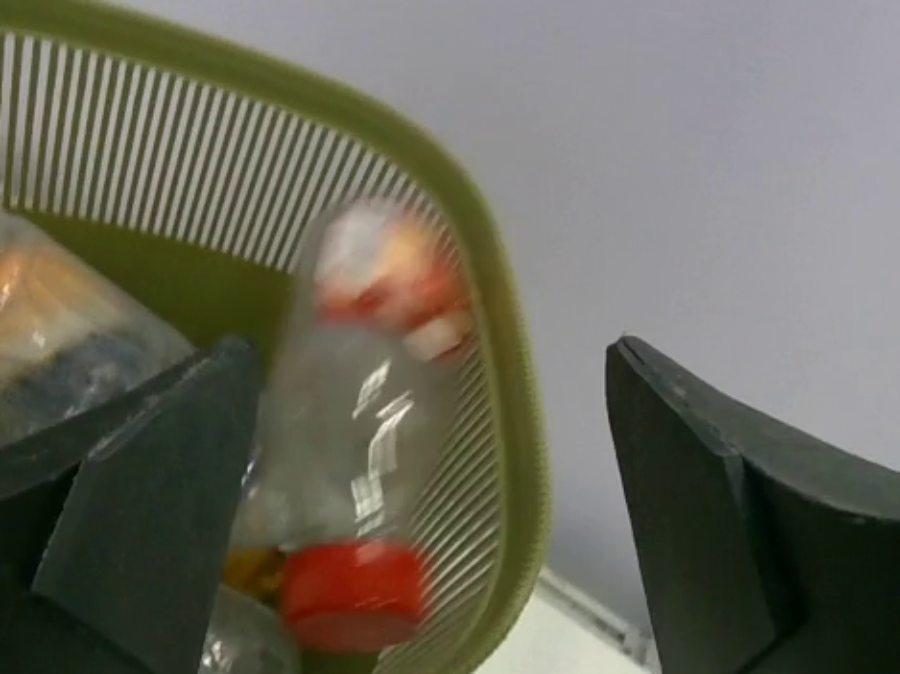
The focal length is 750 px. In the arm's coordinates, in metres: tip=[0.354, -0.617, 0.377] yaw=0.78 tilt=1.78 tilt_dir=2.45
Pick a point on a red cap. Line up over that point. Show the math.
Red cap: pixel (350, 594)
Going straight down, the gripper lands at: (245, 664)
Offset right in the picture: about 0.025 m
Offset up in the picture: about 0.018 m
Picture right, in the arm's axes = (cos(yaw), sin(yaw)) = (cos(0.78), sin(0.78)) = (0.711, 0.703)
Picture up, in the arm's axes = (-sin(yaw), cos(yaw)) = (-0.703, 0.711)
Move = offset right * picture right + offset up * picture up = 0.025 * (0.711, 0.703) + 0.018 * (-0.703, 0.711) = (0.005, 0.030) m
Goal = tip + move = (0.354, -0.617) + (0.005, 0.030) = (0.359, -0.587) m
Distance to move = sqrt(0.005^2 + 0.030^2) = 0.030 m
Lined up to begin with (within 0.02 m)? 0.030 >= 0.02, so no
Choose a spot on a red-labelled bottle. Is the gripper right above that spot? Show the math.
Red-labelled bottle: pixel (359, 400)
Going straight down, the gripper lands at: (245, 664)
Offset right in the picture: about 0.016 m
Offset up in the picture: about 0.087 m
Picture right, in the arm's axes = (cos(yaw), sin(yaw)) = (cos(0.78), sin(0.78)) = (0.711, 0.703)
Picture up, in the arm's axes = (-sin(yaw), cos(yaw)) = (-0.703, 0.711)
Move = offset right * picture right + offset up * picture up = 0.016 * (0.711, 0.703) + 0.087 * (-0.703, 0.711) = (-0.050, 0.073) m
Goal = tip + move = (0.354, -0.617) + (-0.050, 0.073) = (0.304, -0.544) m
Distance to move = sqrt((-0.050)^2 + 0.073^2) = 0.088 m
Lined up (within 0.02 m)? 0.088 >= 0.02, so no
